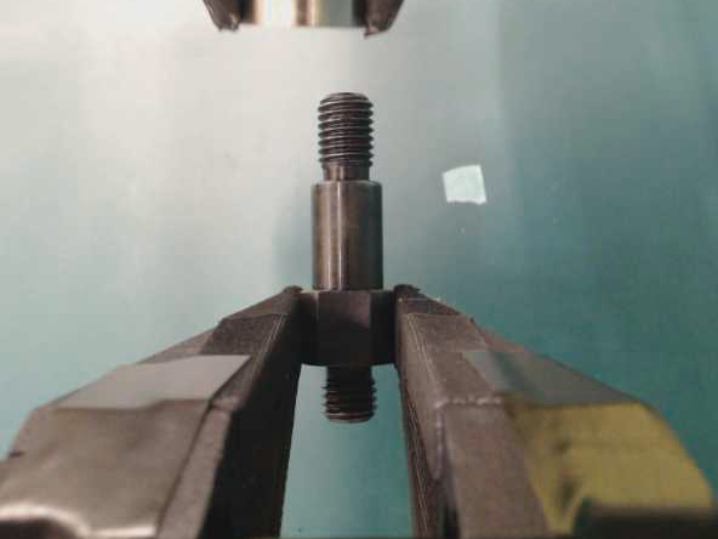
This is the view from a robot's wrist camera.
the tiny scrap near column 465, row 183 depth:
254 mm
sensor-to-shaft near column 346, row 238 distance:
154 mm
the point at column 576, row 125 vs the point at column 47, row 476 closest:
the point at column 47, row 476
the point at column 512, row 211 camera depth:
248 mm
